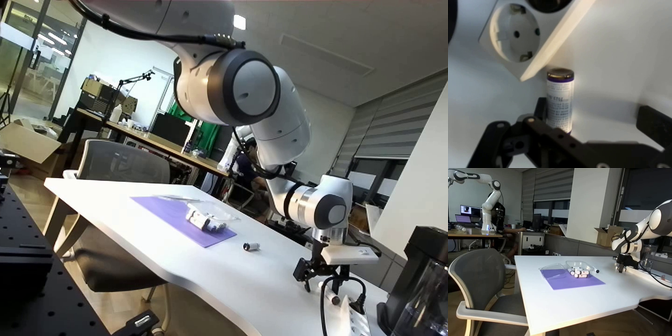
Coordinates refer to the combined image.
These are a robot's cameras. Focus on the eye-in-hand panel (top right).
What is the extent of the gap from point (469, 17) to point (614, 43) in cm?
14.3

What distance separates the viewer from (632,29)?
12.7cm

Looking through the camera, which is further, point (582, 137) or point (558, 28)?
point (582, 137)

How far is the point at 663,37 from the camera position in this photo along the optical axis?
12.2cm

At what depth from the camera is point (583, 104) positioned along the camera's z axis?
159 mm

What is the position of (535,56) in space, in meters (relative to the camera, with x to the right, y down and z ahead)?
(-0.016, -0.019, 0.117)

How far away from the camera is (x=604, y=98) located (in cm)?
15.1

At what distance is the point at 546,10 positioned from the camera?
104 millimetres

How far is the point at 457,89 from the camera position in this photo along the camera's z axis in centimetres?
21.0

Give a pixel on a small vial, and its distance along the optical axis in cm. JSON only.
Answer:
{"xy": [560, 104], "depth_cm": 14.7}

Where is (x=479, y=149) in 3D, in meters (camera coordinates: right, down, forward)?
(-0.042, 0.033, 0.088)

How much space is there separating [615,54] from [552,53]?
5.0cm

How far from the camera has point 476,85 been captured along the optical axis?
0.20 metres

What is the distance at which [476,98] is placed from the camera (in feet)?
0.67

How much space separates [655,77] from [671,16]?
44 millimetres

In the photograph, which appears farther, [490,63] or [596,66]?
[490,63]

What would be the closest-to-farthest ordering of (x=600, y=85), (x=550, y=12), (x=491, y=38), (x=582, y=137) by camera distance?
(x=550, y=12) < (x=491, y=38) < (x=600, y=85) < (x=582, y=137)

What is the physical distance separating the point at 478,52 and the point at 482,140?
0.12 m
